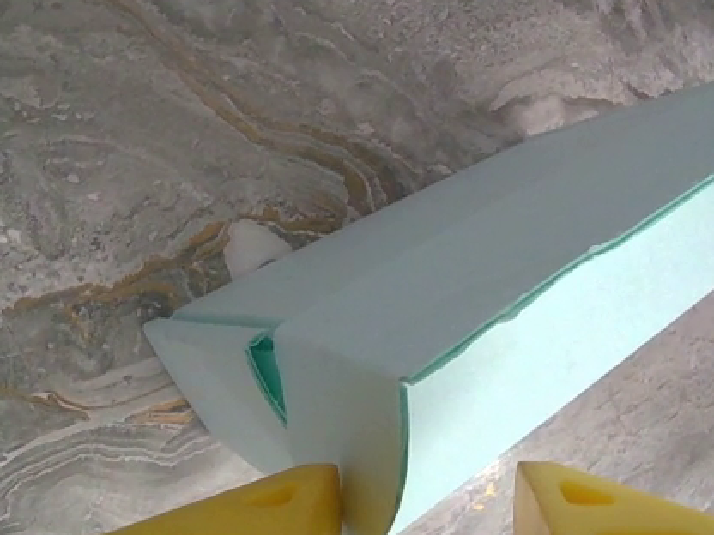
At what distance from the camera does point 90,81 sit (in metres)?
0.193

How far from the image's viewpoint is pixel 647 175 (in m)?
0.133

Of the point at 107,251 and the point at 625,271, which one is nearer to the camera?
the point at 625,271

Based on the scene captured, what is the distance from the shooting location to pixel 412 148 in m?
0.240

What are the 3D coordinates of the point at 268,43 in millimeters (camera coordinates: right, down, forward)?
(-28, -72, 217)

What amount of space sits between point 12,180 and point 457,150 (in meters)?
0.145

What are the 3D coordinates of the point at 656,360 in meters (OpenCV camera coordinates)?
(0.136, 0.043, 0.295)

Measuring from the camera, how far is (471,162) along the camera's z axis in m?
0.252

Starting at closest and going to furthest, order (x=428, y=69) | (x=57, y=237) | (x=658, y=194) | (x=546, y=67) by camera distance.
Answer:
1. (x=658, y=194)
2. (x=57, y=237)
3. (x=428, y=69)
4. (x=546, y=67)

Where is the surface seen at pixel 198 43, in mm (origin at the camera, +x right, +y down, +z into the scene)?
(-48, -68, 207)

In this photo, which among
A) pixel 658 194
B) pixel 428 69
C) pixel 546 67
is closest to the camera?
pixel 658 194

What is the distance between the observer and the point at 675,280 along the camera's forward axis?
0.451 ft

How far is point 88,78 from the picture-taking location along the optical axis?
0.634 ft

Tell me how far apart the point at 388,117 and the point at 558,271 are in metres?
0.142

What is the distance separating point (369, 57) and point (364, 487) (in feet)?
0.563

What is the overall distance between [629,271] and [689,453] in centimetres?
22.1

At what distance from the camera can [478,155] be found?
9.98 inches

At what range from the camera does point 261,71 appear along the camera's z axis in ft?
0.708

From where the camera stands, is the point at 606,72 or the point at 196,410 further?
the point at 606,72

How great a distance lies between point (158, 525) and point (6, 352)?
0.424 ft

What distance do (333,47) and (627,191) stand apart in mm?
130

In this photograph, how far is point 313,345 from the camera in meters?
0.105

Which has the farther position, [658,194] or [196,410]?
[196,410]
